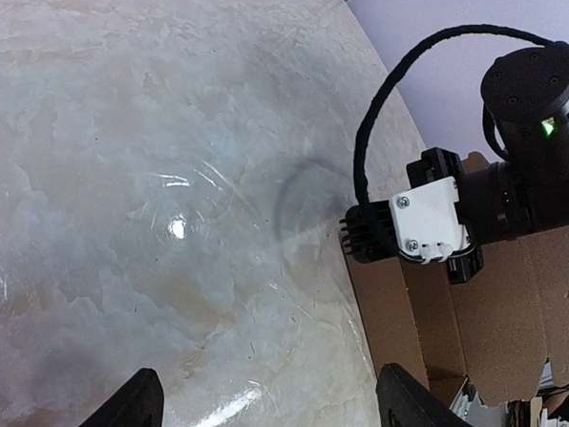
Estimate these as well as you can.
* **the box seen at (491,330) side-to-side offset from the fingertips:** Right: 22 cm
* **the box depth (from camera):** 26 cm
